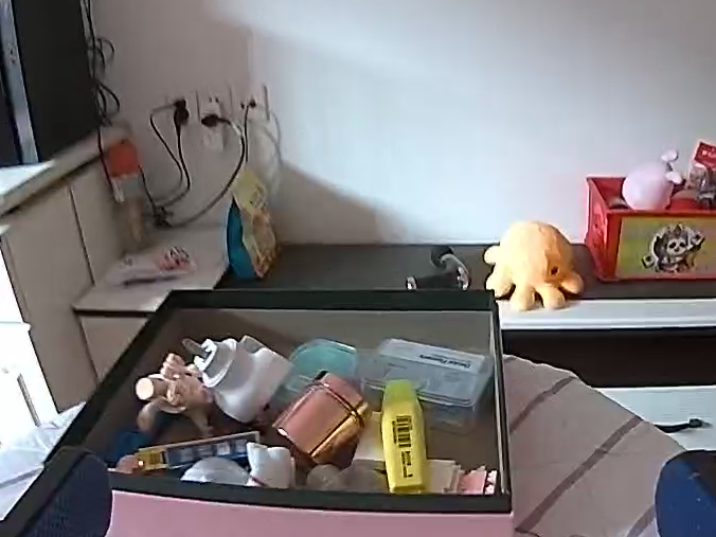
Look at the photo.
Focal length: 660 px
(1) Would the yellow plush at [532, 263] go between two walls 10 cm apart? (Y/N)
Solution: N
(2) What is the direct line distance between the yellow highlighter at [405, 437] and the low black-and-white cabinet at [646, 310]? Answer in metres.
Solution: Just about 0.948 m.
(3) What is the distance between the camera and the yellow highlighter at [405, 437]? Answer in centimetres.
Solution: Its depth is about 38.7 cm.
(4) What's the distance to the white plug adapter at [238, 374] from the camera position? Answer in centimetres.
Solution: Around 42.8 cm.
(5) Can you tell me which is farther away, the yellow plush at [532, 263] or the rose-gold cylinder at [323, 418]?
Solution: It would be the yellow plush.
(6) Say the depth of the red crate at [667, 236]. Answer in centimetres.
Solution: The red crate at [667, 236] sits about 125.4 cm away.
